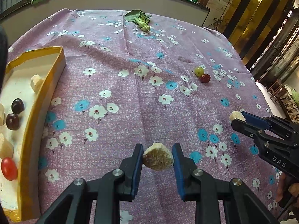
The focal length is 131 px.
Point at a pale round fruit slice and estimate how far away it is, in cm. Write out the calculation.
Position in the image: (157, 157)
Opposite edges: (148, 168), (168, 148)
Span in pixels = sqrt((168 - 148)**2 + (168 - 148)**2) = 28 px
Real span ~ 2.5 cm
Depth = focal length * real span / span in pixels = 131 * 2.5 / 28 = 11.7 cm
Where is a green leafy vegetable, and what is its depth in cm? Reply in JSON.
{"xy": [138, 19], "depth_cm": 39.1}
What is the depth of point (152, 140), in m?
0.182
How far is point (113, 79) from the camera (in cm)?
22.2
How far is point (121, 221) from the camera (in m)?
0.111
